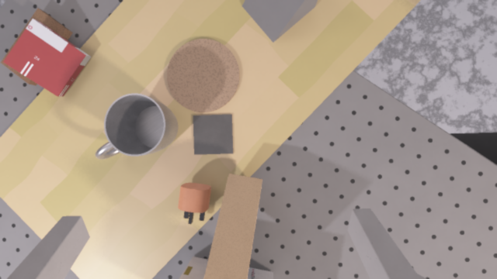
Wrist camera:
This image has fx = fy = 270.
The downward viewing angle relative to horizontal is 86 degrees.
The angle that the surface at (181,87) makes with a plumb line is 90 degrees.
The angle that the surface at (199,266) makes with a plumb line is 0 degrees.
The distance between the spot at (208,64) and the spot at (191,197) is 18.3 centimeters.
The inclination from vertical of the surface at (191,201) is 90 degrees.
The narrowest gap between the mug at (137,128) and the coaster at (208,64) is 1.5 centimeters.
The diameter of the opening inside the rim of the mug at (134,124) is 7.1 centimeters.
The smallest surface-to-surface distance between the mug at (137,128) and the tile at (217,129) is 2.1 centimeters.
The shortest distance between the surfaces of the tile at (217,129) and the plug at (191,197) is 4.0 centimeters.
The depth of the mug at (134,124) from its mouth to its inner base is 6.3 centimeters.
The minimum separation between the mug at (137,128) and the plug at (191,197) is 5.4 centimeters.
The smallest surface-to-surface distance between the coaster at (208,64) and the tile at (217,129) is 0.4 centimeters.
